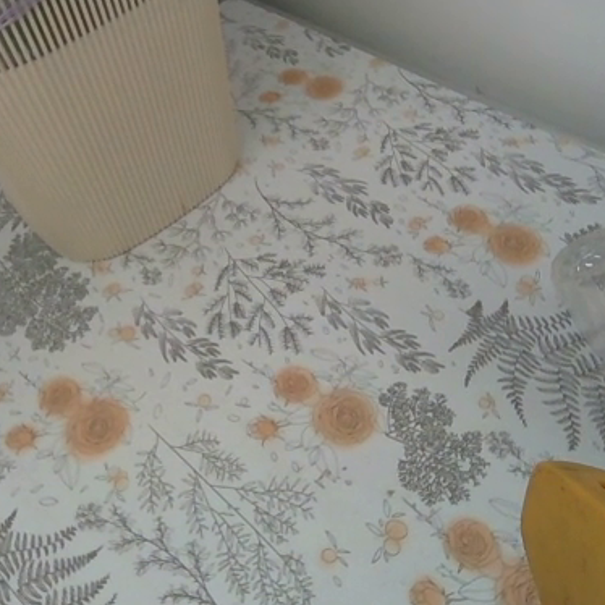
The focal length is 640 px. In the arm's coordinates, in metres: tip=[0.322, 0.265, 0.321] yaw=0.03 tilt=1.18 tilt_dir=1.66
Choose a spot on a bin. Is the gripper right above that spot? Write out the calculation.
Bin: at (81, 88)
Where the gripper would land: below the picture
Offset right in the picture ≈ -0.133 m
Offset up in the picture ≈ 0.333 m
Picture right, in the arm's axes = (cos(yaw), sin(yaw)) = (cos(0.03), sin(0.03)) = (1.000, 0.030)
Picture up, in the arm's axes = (-sin(yaw), cos(yaw)) = (-0.030, 1.000)
Move = offset right × picture right + offset up × picture up = -0.133 × (1.000, 0.030) + 0.333 × (-0.030, 1.000) = (-0.143, 0.329) m
Target = tip + move = (0.322, 0.265) + (-0.143, 0.329) = (0.179, 0.594) m
Distance to move = √((-0.143)² + 0.329²) = 0.359 m
Lined up (within 0.02 m)? 0.359 ≥ 0.02, so no
